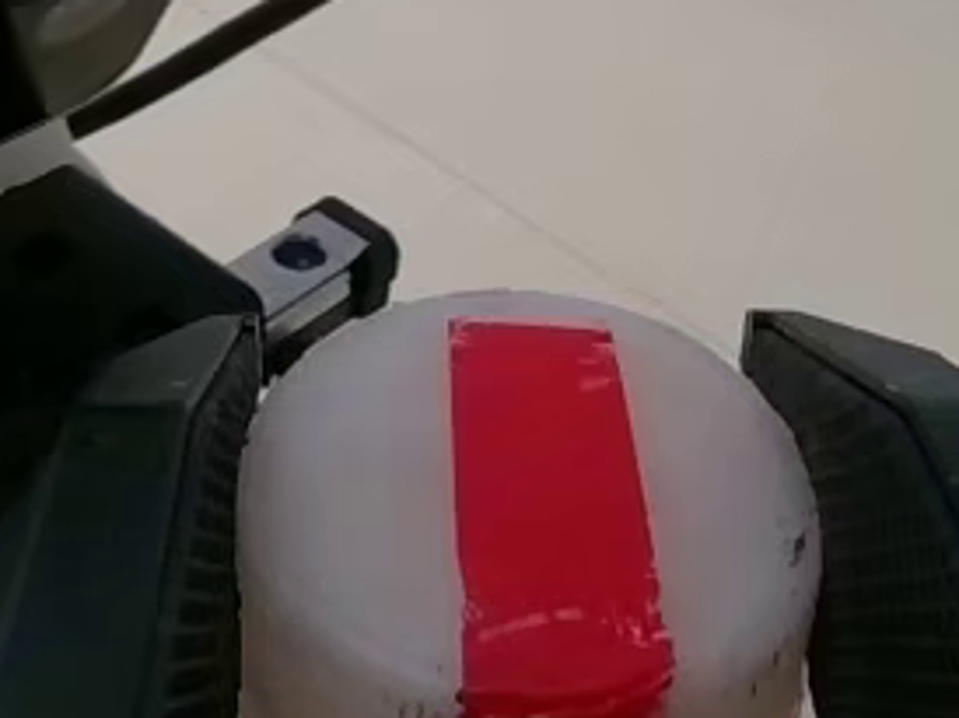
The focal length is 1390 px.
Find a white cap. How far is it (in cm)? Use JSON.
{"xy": [526, 579], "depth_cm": 7.9}
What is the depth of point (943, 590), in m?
0.069
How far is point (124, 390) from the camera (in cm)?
8.3
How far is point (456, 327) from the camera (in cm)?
9.5
